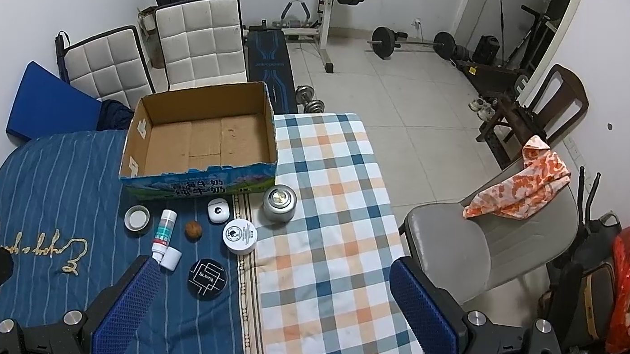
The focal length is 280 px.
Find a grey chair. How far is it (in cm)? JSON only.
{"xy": [479, 242], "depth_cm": 80.2}
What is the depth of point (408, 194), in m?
1.393
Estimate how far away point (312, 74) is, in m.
1.897
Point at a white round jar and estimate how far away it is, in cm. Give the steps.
Position in the image: (240, 235)
Opposite edges: (240, 218), (240, 255)
Span in pixels = 255 − 218 = 37 px
Real span ≈ 7.1 cm
Depth = focal length × real span ÷ span in pixels = 280 × 7.1 ÷ 37 = 53.7 cm
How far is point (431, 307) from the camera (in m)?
0.075
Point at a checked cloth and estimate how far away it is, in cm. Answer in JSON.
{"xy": [321, 233], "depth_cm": 54.5}
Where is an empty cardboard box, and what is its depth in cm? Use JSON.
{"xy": [204, 143], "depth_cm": 65.9}
